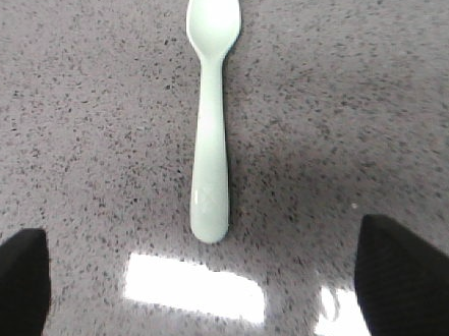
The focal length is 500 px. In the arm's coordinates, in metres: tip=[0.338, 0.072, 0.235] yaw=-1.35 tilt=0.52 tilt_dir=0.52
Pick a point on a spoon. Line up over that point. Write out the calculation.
Spoon: pixel (213, 9)
Going straight down, the gripper lands at: (245, 214)
Offset right in the image ≈ -0.018 m
Offset up in the image ≈ 0.121 m
Image right, in the arm's axes = (cos(yaw), sin(yaw)) = (cos(-1.35), sin(-1.35)) = (0.219, -0.976)
Image up, in the arm's axes = (-sin(yaw), cos(yaw)) = (0.976, 0.219)
Move = offset right × image right + offset up × image up = -0.018 × (0.219, -0.976) + 0.121 × (0.976, 0.219) = (0.114, 0.044) m
New position = tip + move = (0.338, 0.072) + (0.114, 0.044) = (0.452, 0.116) m
Distance to move = √(0.114² + 0.044²) = 0.122 m
Lined up to begin with (within 0.02 m)? 0.122 ≥ 0.02, so no
